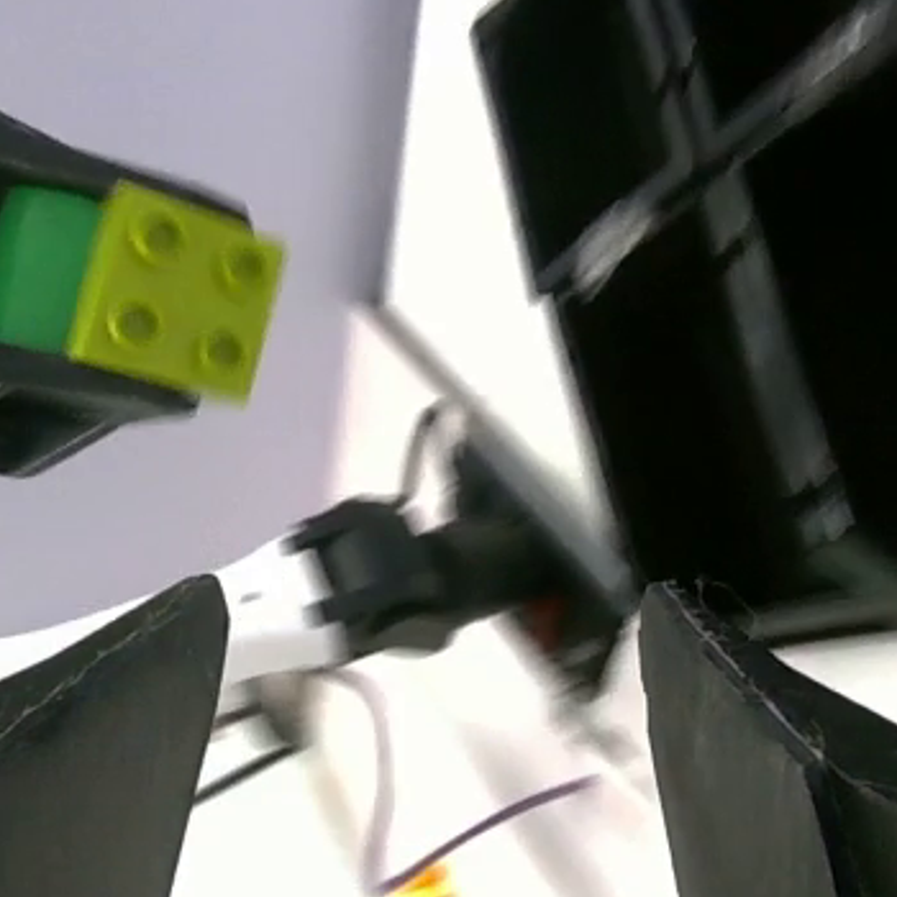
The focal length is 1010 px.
Does reaching the yellow-green lego mean moving the hand left or right?
My answer: left.
How far should the end effector advance along its axis to be level with the yellow-green lego? No need to be exact.
Roughly 6 centimetres.
